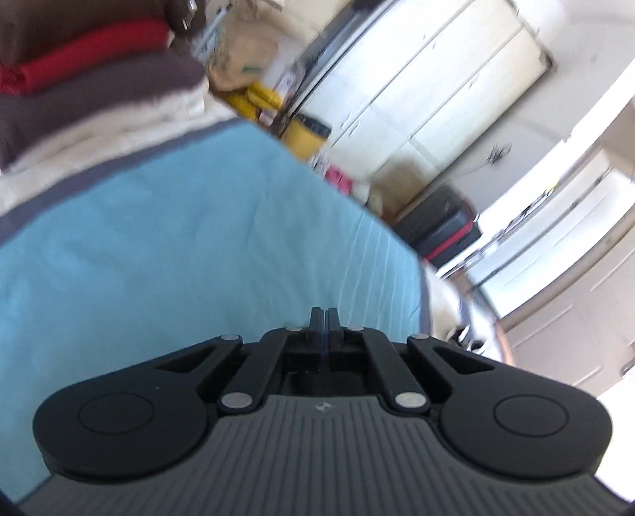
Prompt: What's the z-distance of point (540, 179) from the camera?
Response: About 1.20 meters.

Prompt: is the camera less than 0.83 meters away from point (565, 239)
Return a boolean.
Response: False

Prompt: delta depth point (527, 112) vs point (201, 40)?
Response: About 0.24 meters.

